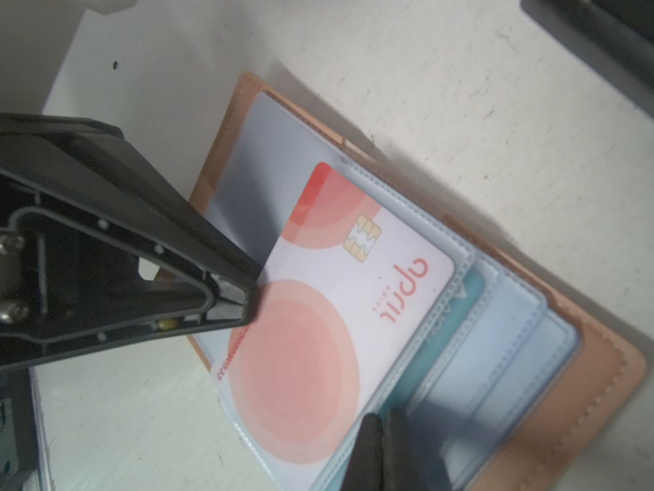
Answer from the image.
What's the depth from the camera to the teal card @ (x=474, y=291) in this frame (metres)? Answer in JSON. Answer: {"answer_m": 0.083}
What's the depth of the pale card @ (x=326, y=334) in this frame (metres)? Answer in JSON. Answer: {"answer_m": 0.102}
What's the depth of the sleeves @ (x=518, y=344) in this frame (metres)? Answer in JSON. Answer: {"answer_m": 0.079}
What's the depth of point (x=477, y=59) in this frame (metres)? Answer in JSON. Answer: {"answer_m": 0.096}
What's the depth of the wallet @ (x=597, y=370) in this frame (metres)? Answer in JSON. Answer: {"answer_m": 0.074}
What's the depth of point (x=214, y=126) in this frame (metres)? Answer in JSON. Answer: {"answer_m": 0.166}
